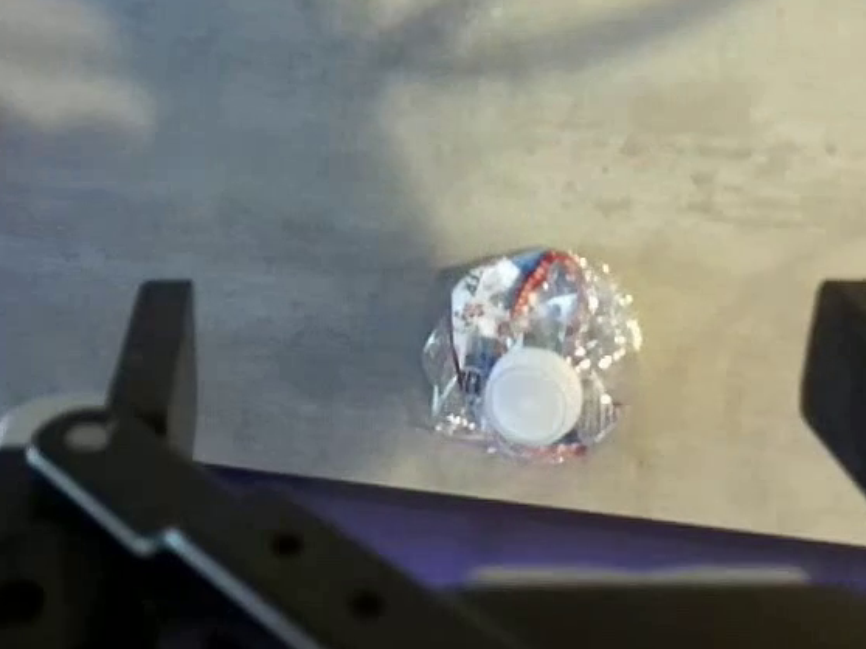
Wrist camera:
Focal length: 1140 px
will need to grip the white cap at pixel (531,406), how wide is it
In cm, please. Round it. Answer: 3
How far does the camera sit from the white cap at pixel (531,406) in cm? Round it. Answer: 34
